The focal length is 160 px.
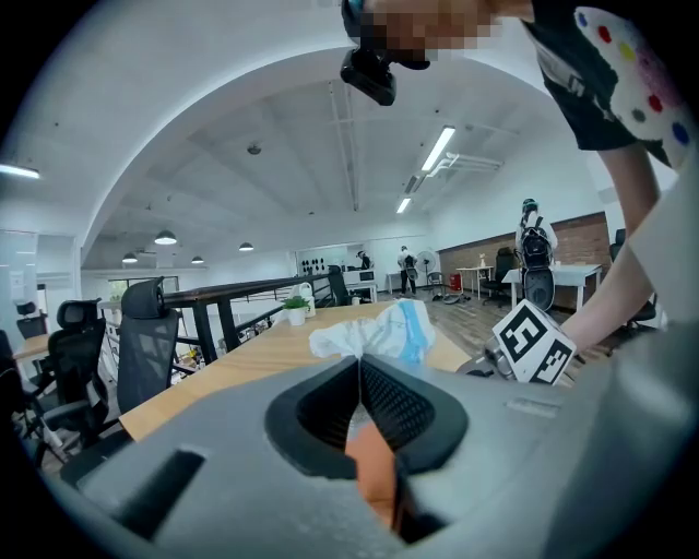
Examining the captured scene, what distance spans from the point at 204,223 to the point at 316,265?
14.199 ft

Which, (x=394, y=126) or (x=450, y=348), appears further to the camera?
(x=394, y=126)

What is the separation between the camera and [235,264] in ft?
17.399

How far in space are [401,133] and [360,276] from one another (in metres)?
2.854

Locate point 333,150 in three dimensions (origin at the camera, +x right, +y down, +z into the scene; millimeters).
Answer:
(-414, -2599, 2888)

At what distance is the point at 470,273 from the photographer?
4.070 metres

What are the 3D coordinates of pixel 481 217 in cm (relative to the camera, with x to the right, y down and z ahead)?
(308.2, -141.6, 328.0)

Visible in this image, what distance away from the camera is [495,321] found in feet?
6.769

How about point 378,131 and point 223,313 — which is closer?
point 223,313

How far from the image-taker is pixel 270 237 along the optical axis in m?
5.503

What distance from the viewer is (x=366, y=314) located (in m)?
0.943

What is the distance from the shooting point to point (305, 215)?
220.05 inches

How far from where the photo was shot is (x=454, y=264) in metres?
4.821

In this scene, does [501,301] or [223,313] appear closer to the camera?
[223,313]

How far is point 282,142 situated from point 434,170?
298.9 centimetres

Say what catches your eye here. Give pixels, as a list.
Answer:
- mask [377, 331]

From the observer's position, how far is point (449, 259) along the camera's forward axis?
5.058 metres

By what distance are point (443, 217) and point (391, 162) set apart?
2.645 m
